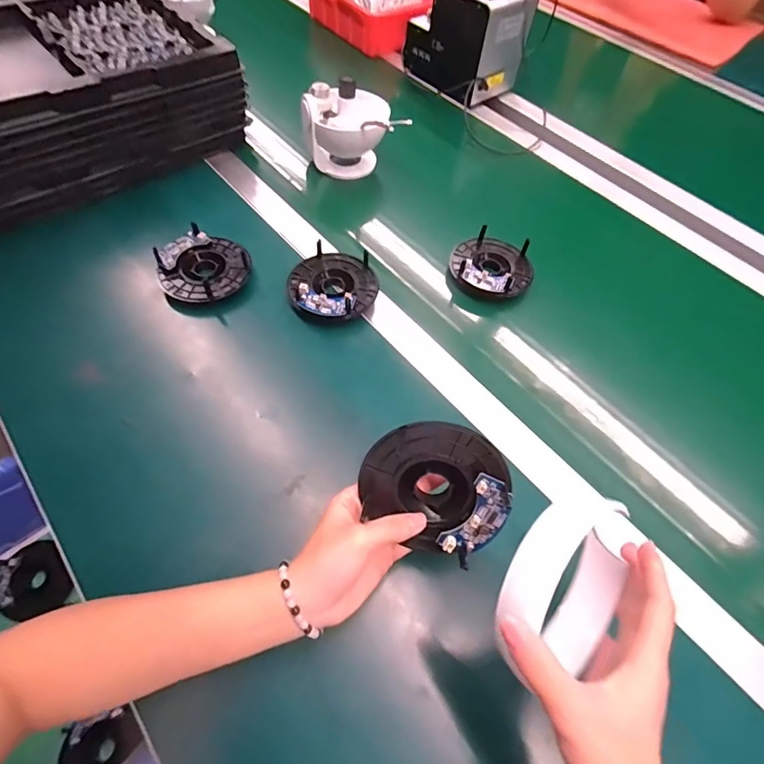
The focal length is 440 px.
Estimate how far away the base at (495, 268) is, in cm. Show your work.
Edge pixels: (447, 268), (533, 269)
Actual size ≈ 10.7 cm
Size in the image = √((533 - 447)² + (269 - 268)²) = 86 px
Distance = focal length × actual size / size in the image = 440 × 10.7 / 86 = 54.7 cm
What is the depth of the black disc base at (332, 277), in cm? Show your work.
Edge pixels: (287, 281), (378, 282)
Actual size ≈ 10.5 cm
Size in the image = √((378 - 287)² + (282 - 281)²) = 91 px
Distance = focal length × actual size / size in the image = 440 × 10.5 / 91 = 50.8 cm
